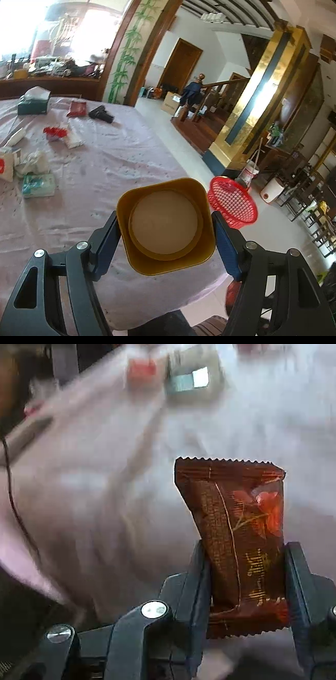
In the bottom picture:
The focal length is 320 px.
How much distance separates the camera from point (239, 599)?
Answer: 108 mm
Check which of point (292, 545) and point (112, 454) is farther from the camera.
Answer: Point (112, 454)
Is point (187, 585) farther from the camera than point (117, 536), or is it the other way around?
Answer: Point (117, 536)
which is deeper point (97, 374) or point (305, 624)
Answer: Point (97, 374)
How far does point (305, 624) sit from point (97, 374)?
Answer: 769 mm
Between point (239, 599) and point (117, 536), how far is it?
Answer: 192 mm
how far is point (187, 585) from point (292, 545) in real life
Answer: 43 mm
